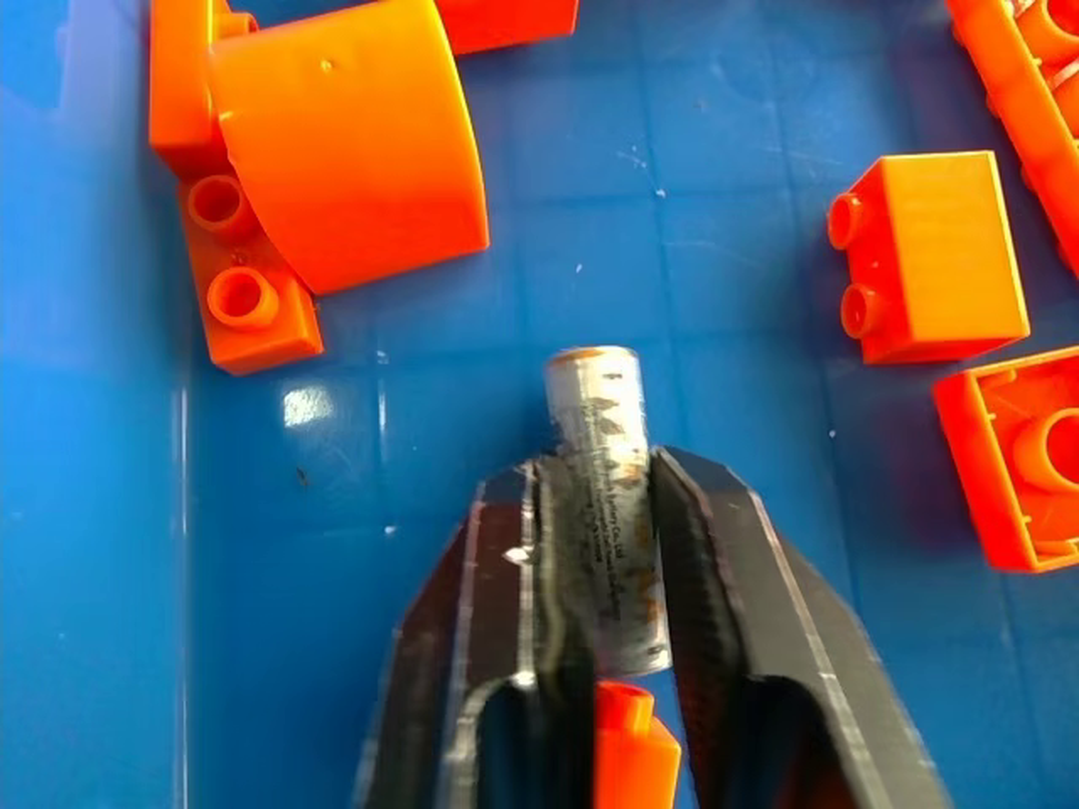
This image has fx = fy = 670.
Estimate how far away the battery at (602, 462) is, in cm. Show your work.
True size ≈ 4.6 cm
Edges: (589, 348), (626, 674)
Size in the image = sqrt((626 - 589)^2 + (674 - 348)^2) = 328 px
Distance = focal length * true size / size in the image = 670 * 4.6 / 328 = 9.4 cm
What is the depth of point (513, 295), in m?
0.12
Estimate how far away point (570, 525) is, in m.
0.09
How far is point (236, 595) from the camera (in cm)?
10.5
